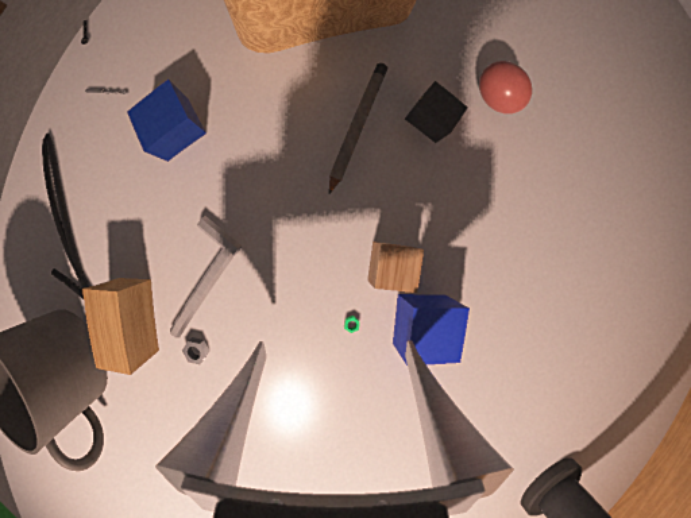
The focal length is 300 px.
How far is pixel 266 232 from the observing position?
0.616 feet

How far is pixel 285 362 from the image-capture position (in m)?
0.20

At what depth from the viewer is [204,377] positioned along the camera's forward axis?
0.19 metres

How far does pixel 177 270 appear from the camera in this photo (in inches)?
7.26

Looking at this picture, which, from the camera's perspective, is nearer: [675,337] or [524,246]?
[524,246]

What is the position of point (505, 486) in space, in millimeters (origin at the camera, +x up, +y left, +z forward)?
(-254, -178, 239)

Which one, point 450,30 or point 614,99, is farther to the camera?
point 614,99

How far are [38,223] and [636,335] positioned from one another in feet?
2.07

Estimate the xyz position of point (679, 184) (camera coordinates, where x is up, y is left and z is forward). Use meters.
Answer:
(0.104, -0.465, 0.228)

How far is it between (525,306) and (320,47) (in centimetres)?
24.9

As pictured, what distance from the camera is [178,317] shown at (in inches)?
7.13

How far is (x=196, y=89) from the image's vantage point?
172mm

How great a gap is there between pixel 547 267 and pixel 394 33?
0.22m

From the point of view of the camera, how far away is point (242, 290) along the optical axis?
7.49 inches

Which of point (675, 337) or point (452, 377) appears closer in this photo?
point (452, 377)

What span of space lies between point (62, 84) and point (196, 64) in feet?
0.48

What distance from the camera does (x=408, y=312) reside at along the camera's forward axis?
0.573 ft

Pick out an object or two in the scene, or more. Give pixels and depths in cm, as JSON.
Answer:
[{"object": "block", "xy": [431, 327], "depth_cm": 16.7}, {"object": "cube", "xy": [394, 267], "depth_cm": 17.2}, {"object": "hex key", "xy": [209, 275], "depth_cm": 17.9}, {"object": "pen", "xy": [356, 126], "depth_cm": 17.8}, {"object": "nut", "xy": [351, 319], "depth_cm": 19.4}]
